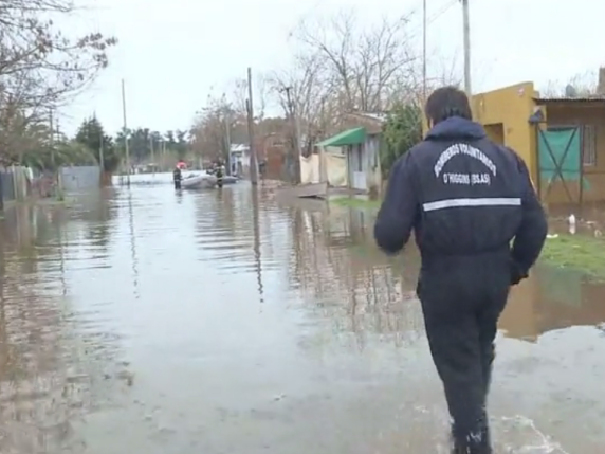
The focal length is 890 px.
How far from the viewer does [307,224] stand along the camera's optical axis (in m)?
20.6

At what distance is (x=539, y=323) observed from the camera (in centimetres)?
795

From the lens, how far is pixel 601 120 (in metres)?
21.6

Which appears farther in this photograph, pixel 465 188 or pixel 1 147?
pixel 1 147

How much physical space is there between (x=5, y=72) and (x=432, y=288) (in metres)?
18.8

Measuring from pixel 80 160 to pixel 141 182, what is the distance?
17.9 feet

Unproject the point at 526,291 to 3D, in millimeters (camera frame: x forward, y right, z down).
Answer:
(9579, 2405, 694)

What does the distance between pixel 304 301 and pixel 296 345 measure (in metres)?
2.28

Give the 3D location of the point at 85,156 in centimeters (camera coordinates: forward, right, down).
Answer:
(7638, -1876, -612)

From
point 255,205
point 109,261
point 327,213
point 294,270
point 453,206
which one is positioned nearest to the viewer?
point 453,206

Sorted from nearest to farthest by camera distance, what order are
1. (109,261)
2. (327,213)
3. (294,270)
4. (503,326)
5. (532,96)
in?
1. (503,326)
2. (294,270)
3. (109,261)
4. (532,96)
5. (327,213)

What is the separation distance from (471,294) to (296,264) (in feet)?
30.6

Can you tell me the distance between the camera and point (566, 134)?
63.6ft

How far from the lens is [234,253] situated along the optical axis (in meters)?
14.8

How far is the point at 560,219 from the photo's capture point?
54.5 ft

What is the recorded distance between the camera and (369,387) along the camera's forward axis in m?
5.99

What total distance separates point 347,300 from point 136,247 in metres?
8.16

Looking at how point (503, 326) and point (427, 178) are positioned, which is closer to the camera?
point (427, 178)

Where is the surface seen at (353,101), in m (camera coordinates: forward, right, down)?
(48.55, 2.80, -6.88)

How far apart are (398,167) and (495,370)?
2892 millimetres

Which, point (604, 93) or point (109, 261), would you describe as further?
point (604, 93)

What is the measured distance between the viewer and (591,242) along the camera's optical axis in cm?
1287

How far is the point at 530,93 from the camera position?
60.1 ft
